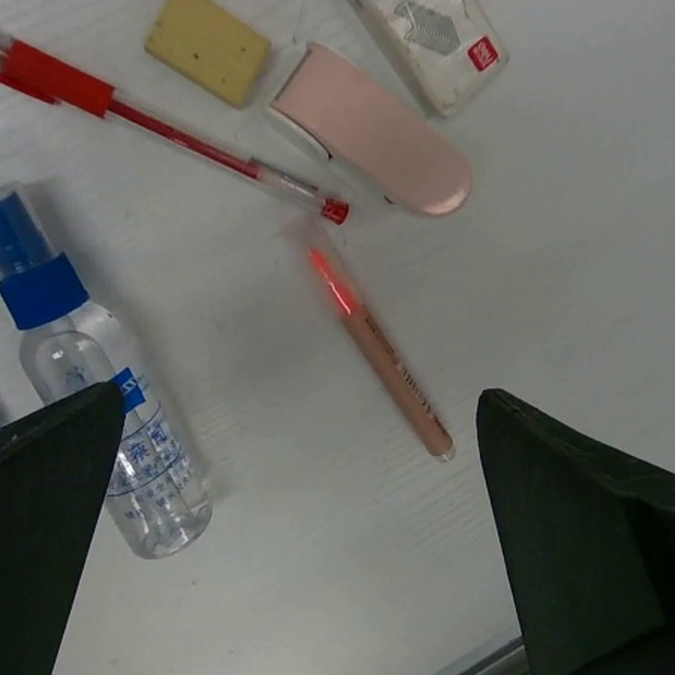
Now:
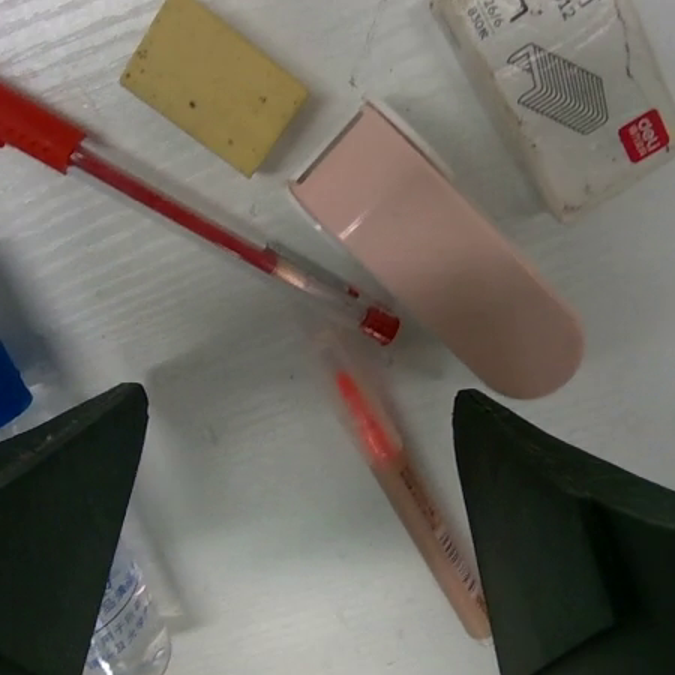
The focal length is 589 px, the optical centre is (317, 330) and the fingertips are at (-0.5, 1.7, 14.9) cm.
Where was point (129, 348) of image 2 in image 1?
[152, 255]
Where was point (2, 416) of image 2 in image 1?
[67, 306]
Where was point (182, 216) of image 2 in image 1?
[189, 142]
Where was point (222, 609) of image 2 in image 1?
[246, 475]
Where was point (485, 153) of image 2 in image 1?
[386, 82]
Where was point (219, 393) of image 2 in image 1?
[223, 282]
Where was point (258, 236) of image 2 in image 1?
[244, 153]
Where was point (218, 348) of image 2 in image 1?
[217, 248]
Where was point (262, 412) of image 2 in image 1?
[255, 295]
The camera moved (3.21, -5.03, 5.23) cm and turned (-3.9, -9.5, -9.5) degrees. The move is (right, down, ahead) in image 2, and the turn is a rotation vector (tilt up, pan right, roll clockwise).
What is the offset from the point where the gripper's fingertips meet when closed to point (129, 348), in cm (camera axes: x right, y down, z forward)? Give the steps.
In image 1: (152, 255)
Lens distortion: small
Without the rotation = (152, 255) rotated by (3.9, 9.5, 9.5) degrees = (269, 199)
Shift in y = 199 − 348 = -149 px
Pixels from centre = 199 − 330 = -131 px
Depth = (focal length × move down − pixels from centre × move ahead) ÷ shift = (589 × (-5.03) − (-131) × 5.23) ÷ (-149) = (-2962.67 − (-685.13)) ÷ (-149) = -2277.54 ÷ (-149) = 15.3 cm
Right of the camera = (x − centre x) × depth ÷ focal length = (129 − 317) × 15.3 ÷ 589 = -4.9 cm
Down from the camera = (y − centre y) × depth ÷ focal length = (348 − 330) × 15.3 ÷ 589 = 0.5 cm
From the fingertips = (right, down, depth) − fingertips = (-4.9, 0.5, 15.3) − (-0.5, 1.7, 14.9) = (-4.4, -1.2, 0.4) cm
Between the fingers? maybe
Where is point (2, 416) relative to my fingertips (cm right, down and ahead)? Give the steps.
In image 1: (67, 306)
Lens distortion: small
Without the rotation = (67, 306) rotated by (3.9, 9.5, 9.5) degrees = (184, 237)
Shift in x = 184 − 2 = 182 px
Pixels from centre = 184 − 317 = -133 px
Depth = (focal length × move right − pixels from centre × move ahead) ÷ shift = (589 × 3.21 − (-133) × 5.23) ÷ 182 = (1890.69 − (-695.59)) ÷ 182 = 2586.28 ÷ 182 = 14.2 cm
Right of the camera = (x − centre x) × depth ÷ focal length = (2 − 317) × 14.2 ÷ 589 = -7.6 cm
Down from the camera = (y − centre y) × depth ÷ focal length = (416 − 330) × 14.2 ÷ 589 = 2.1 cm
From the fingertips = (right, down, depth) − fingertips = (-7.6, 2.1, 14.2) − (-0.5, 1.7, 14.9) = (-7.1, 0.4, -0.7) cm
Between the fingers? no
